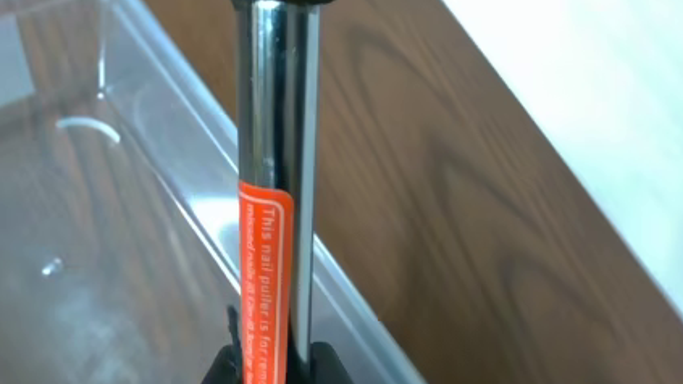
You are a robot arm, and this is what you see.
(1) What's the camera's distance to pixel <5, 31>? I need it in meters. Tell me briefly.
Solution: The camera is separated from pixel <5, 31> by 0.227 meters.
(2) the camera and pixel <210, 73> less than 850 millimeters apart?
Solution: yes
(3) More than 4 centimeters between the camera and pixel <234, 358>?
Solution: yes
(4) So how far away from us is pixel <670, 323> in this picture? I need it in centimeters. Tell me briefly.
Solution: Pixel <670, 323> is at a depth of 42.8 centimeters.
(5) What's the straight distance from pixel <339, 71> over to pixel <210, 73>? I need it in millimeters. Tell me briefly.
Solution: The vector from pixel <339, 71> to pixel <210, 73> has a length of 99 millimeters.
